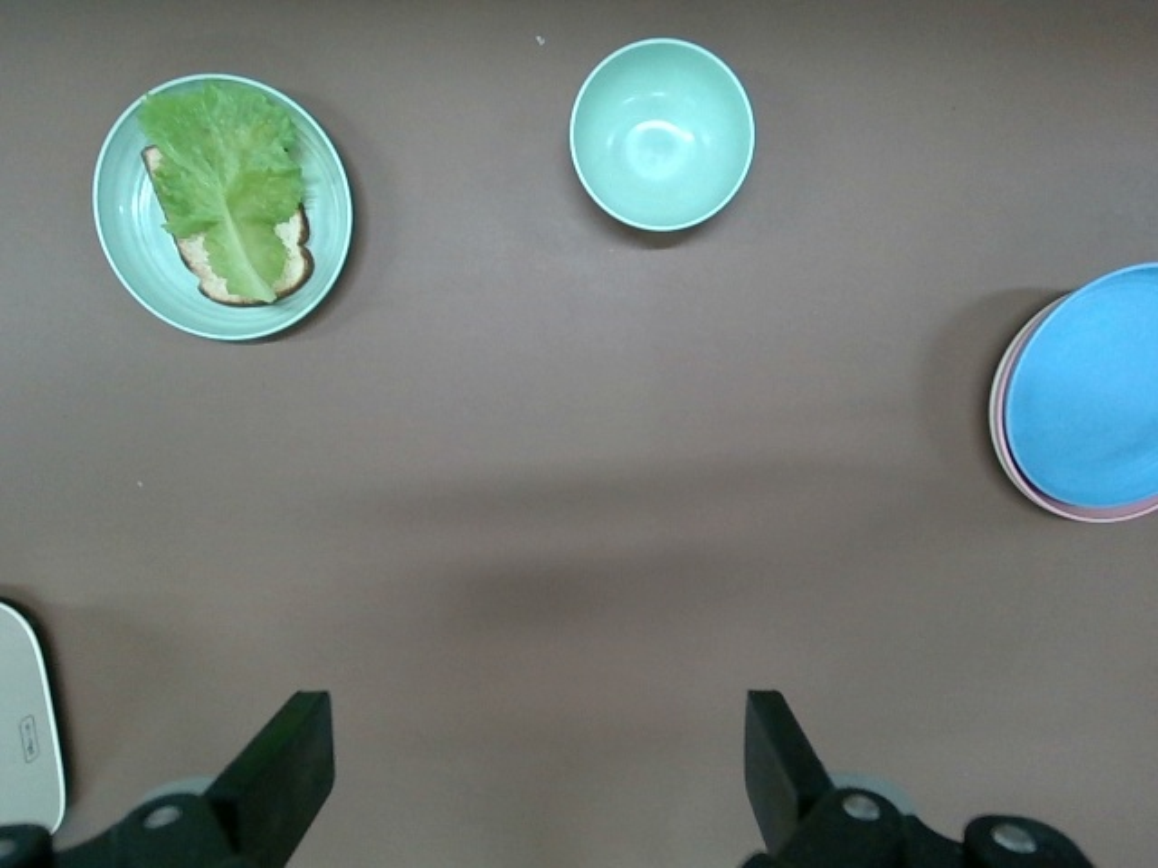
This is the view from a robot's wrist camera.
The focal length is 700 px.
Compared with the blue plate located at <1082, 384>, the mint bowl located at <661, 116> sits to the left in the photo.
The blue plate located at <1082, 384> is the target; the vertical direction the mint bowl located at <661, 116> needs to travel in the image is down.
